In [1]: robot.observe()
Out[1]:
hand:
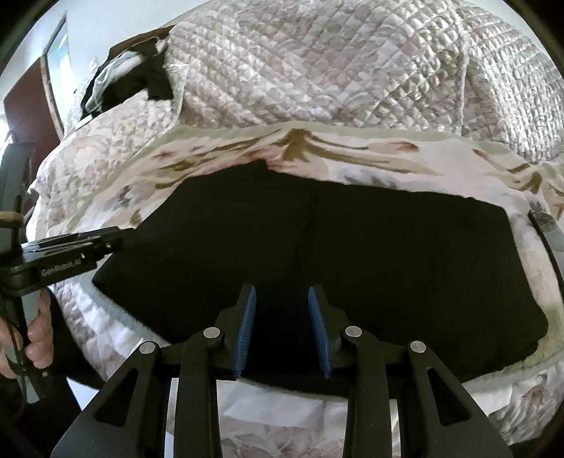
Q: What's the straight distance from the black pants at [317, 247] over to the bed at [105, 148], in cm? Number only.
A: 53.5
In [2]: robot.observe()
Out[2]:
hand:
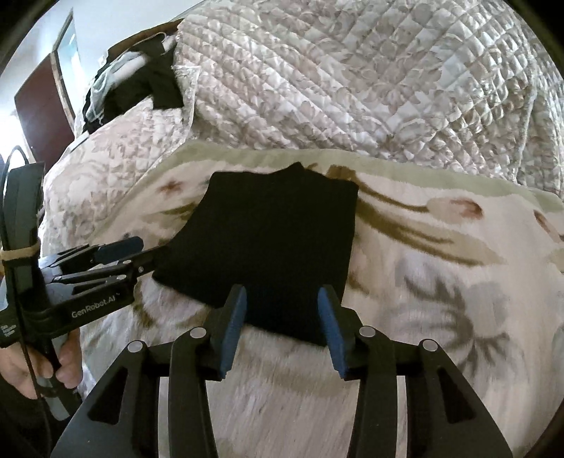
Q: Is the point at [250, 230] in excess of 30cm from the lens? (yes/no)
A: no
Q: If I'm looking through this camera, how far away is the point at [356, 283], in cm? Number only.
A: 18.9
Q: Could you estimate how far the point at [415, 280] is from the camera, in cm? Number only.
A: 17.5
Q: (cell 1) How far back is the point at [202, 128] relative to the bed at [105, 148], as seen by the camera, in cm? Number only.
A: 18.3
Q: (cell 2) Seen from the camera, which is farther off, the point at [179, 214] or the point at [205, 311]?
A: point at [179, 214]
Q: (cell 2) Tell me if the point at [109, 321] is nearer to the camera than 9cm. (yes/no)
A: no
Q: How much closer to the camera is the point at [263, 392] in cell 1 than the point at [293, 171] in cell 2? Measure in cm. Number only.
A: 18.7
